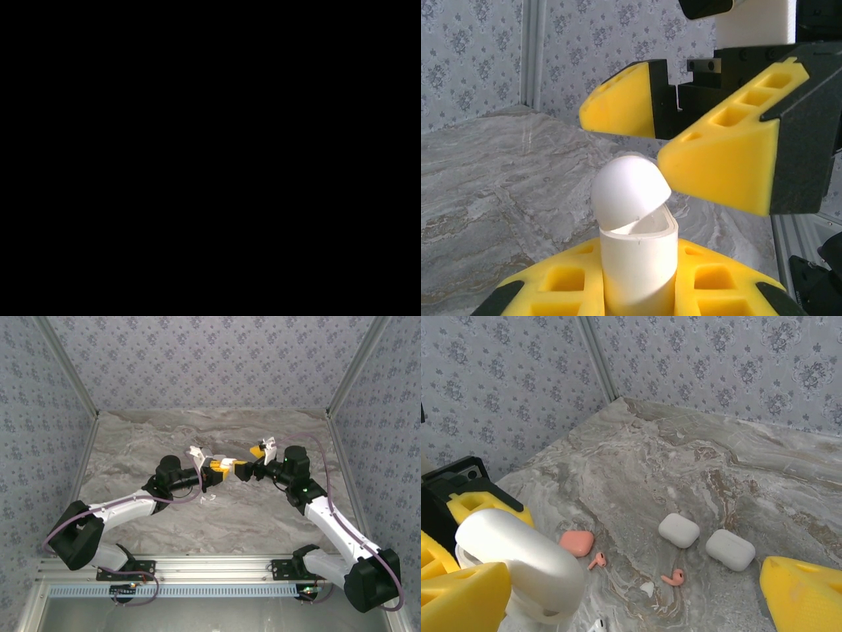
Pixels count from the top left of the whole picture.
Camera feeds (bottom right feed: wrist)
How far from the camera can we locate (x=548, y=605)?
3.62 inches

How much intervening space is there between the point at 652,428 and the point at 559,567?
585mm

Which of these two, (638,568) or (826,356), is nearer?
(638,568)

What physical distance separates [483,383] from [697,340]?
53.2 cm

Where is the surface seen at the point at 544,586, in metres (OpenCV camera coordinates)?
(-0.032, 0.040, 0.091)

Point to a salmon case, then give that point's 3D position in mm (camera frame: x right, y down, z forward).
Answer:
(577, 541), at (-91, 112, 421)

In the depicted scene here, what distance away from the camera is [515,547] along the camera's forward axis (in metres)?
0.097

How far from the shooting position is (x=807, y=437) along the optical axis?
0.470 metres

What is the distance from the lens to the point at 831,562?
1.008 feet

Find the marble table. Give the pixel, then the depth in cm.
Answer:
(684, 467), 50.9 cm

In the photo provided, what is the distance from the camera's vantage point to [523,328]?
0.667 metres

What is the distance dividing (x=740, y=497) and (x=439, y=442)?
2.267ft

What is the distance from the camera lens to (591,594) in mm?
367

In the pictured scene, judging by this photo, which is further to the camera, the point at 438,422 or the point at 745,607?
the point at 438,422

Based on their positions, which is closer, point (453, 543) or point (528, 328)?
point (453, 543)

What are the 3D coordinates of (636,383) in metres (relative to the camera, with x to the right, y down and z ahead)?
(0.009, -0.278, 0.798)

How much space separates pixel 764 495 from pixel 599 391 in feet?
2.159

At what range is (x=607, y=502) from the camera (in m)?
0.500

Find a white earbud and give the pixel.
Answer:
(596, 624)

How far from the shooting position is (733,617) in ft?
0.969
